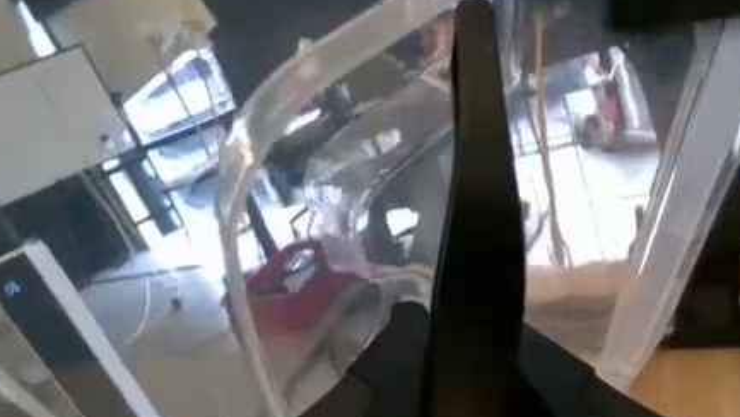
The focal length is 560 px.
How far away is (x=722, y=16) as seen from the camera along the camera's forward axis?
0.089 metres

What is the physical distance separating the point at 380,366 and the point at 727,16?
0.261ft

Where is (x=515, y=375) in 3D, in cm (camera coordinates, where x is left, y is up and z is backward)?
(-2.0, -2.3, -7.4)

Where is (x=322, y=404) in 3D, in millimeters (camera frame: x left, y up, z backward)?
(6, -24, -66)

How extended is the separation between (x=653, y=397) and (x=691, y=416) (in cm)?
3.7

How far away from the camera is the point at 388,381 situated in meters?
0.071

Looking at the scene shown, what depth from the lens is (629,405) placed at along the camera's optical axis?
63 mm

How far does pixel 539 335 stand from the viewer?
0.086 metres

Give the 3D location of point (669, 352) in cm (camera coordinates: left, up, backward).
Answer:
(-28.6, -13.8, -51.0)

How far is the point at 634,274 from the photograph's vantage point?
0.112m

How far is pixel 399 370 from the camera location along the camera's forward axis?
7.4 cm

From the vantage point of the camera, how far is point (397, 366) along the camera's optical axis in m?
0.075

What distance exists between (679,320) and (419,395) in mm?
534

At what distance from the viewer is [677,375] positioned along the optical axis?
47.9cm

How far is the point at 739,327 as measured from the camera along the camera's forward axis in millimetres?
482

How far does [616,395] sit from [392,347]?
32 millimetres
